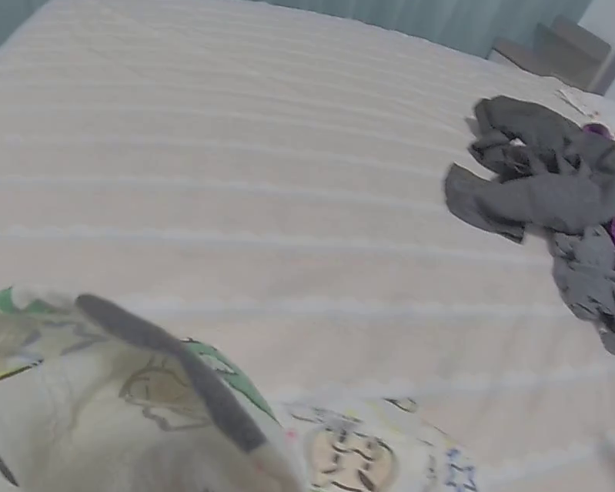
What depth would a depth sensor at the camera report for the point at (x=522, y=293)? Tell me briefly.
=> Maybe 0.41 m.
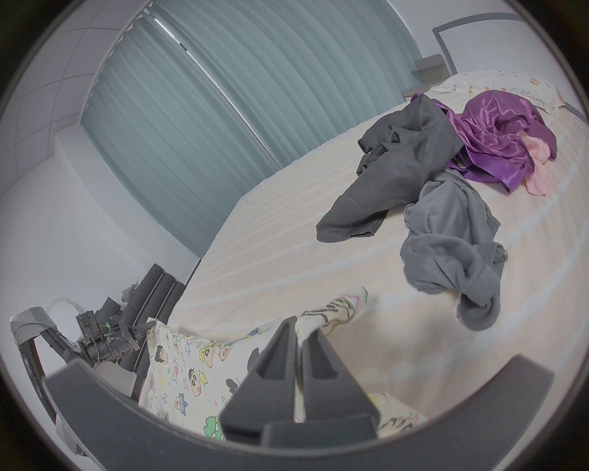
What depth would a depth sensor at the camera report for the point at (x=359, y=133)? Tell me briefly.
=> Maybe 0.69 m.
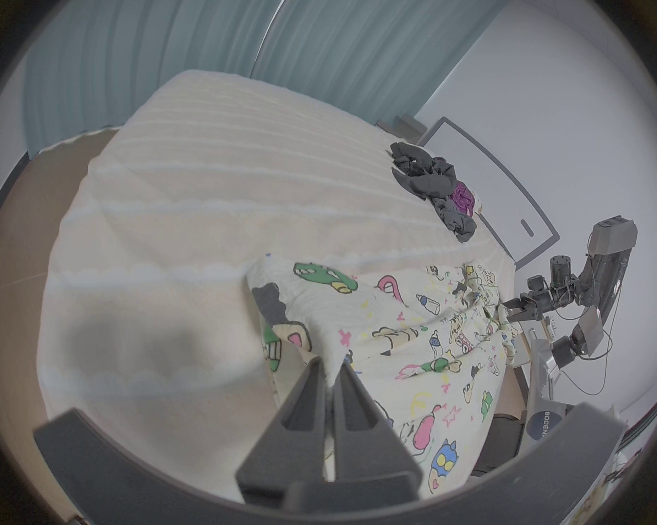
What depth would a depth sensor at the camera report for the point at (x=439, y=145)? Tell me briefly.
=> Maybe 1.40 m.
